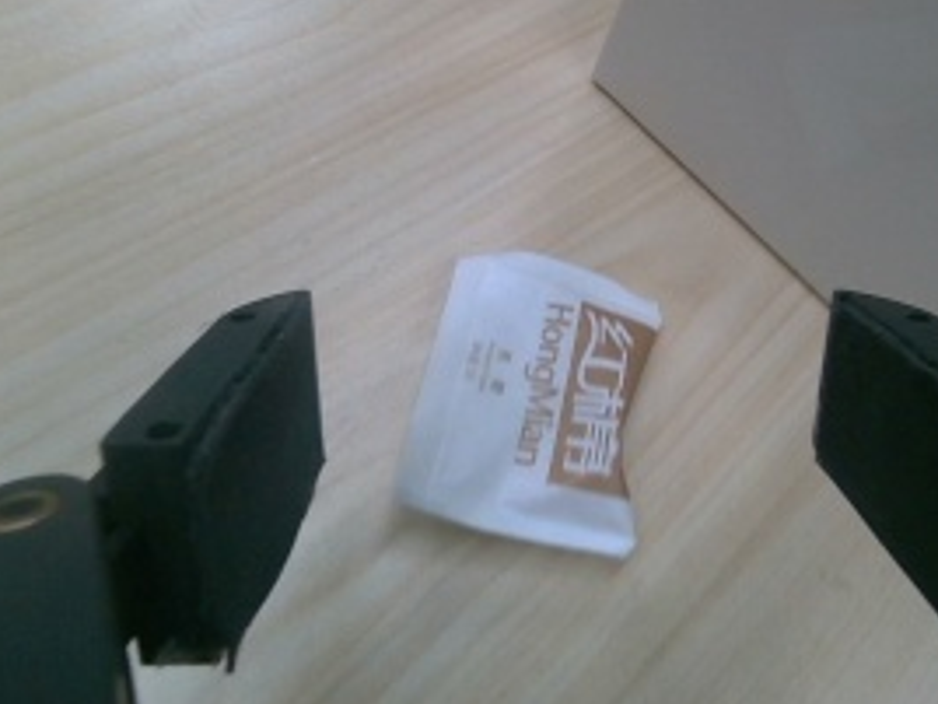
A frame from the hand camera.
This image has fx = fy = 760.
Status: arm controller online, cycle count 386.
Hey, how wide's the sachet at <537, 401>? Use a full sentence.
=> To grasp the sachet at <537, 401>, the gripper must open about 1.7 inches.
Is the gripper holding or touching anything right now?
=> No, the gripper is open and does not appear to be holding anything.
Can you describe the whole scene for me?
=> A small white packet with a brown label and the word HongMian lies on a light wood-grain surface. Two dark gripper fingers reach in from the left and right edges. A plain grey object fills the top right corner.
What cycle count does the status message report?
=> The status message reports a cycle count of 386.
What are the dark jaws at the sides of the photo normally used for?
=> They are normally used to grasp and hold objects.
